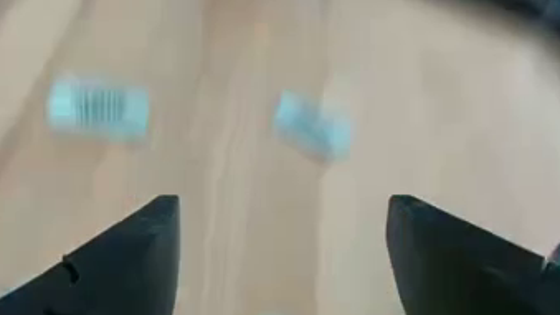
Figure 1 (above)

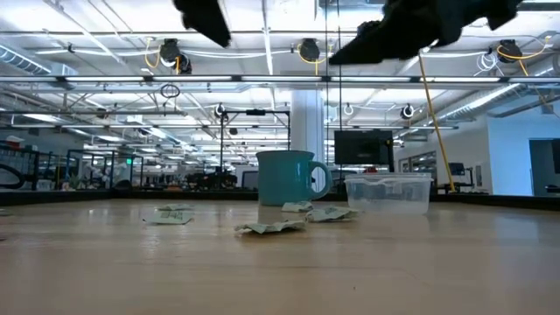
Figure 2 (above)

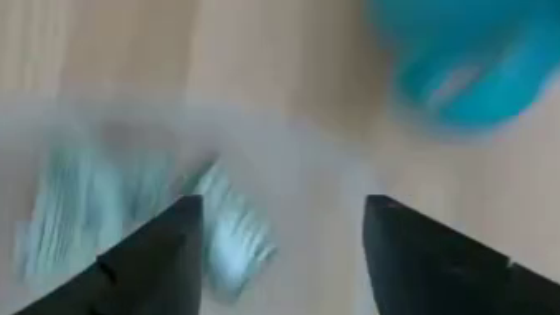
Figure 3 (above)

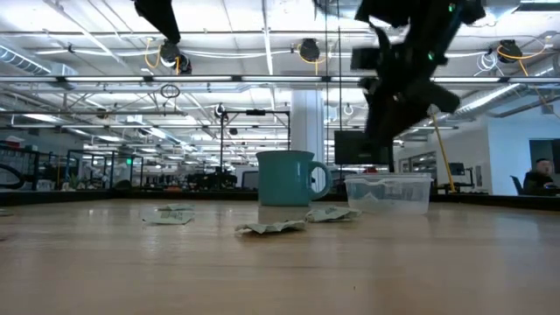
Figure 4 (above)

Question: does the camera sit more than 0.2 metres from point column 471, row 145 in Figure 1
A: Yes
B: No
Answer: A

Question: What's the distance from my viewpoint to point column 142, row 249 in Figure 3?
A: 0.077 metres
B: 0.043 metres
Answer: A

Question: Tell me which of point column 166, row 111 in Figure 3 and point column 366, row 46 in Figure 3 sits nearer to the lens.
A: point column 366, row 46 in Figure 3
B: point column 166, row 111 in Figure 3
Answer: B

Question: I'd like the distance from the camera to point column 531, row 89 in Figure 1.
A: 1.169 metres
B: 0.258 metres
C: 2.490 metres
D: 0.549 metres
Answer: D

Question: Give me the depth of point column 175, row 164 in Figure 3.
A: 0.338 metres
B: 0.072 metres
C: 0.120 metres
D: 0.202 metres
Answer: D

